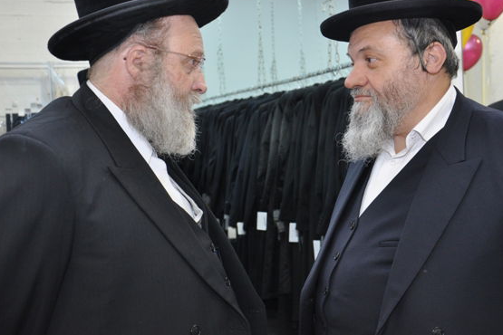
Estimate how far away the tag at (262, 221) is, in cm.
505.0
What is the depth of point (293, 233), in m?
4.60
